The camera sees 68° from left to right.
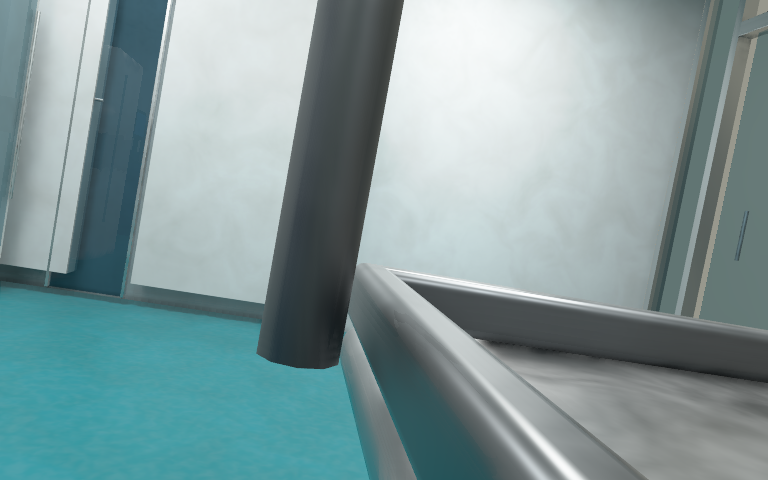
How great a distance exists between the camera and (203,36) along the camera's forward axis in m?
3.710

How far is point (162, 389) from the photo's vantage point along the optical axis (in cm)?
242.5

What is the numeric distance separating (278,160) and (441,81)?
1334 mm

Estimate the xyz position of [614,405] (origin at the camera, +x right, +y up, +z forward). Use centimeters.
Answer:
(7.5, -5.4, 18.4)

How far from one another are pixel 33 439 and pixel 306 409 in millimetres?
1043

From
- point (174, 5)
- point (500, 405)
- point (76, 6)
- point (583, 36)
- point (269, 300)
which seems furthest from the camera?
point (583, 36)

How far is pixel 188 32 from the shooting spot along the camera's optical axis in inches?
145.47

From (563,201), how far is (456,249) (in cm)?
91.7

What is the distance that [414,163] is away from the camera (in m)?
4.176

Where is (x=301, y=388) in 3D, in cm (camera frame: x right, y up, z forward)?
(-40.1, -72.2, 276.2)

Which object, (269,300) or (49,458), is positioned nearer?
(269,300)

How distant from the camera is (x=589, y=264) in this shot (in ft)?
14.551

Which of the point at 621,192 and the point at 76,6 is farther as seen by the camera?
the point at 621,192

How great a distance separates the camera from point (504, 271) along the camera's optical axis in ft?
14.232

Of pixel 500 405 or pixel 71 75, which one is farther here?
pixel 71 75

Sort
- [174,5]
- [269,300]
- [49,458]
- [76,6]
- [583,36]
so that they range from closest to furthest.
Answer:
[269,300] → [49,458] → [76,6] → [174,5] → [583,36]

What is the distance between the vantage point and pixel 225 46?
3.735m

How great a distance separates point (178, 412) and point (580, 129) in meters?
3.483

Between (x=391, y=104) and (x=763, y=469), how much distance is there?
13.475 ft

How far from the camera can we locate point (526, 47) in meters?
4.236

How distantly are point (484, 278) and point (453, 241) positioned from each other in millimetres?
376

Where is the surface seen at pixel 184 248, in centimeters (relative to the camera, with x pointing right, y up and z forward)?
(-133.0, -5.7, 379.0)

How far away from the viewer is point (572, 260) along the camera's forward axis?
14.476 ft
